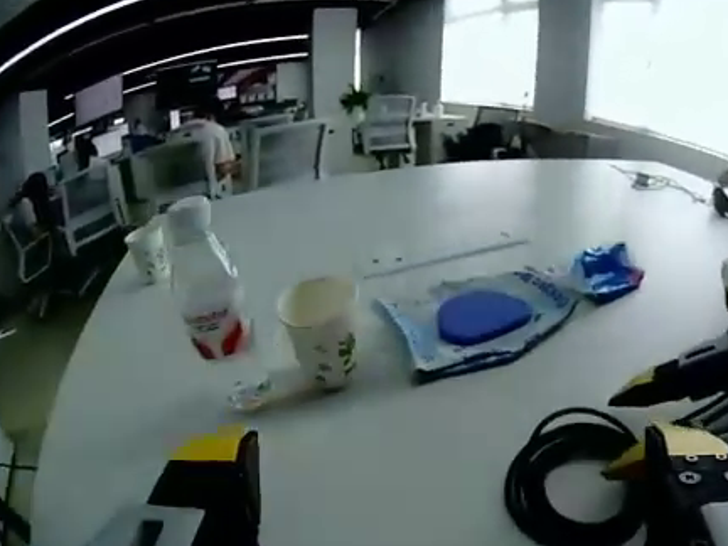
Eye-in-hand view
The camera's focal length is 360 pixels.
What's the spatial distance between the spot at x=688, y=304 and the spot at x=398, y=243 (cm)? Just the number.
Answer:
45.2
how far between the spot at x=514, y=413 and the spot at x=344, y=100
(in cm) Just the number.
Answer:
371.5
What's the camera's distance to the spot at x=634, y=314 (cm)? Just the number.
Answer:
33.7
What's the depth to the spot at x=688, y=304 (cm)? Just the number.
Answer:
33.3
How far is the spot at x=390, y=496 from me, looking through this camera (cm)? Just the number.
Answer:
20.7
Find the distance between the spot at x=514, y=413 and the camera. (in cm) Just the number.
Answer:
25.2
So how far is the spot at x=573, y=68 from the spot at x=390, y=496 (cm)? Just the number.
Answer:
317.1
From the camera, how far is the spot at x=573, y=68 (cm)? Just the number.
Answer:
219.9
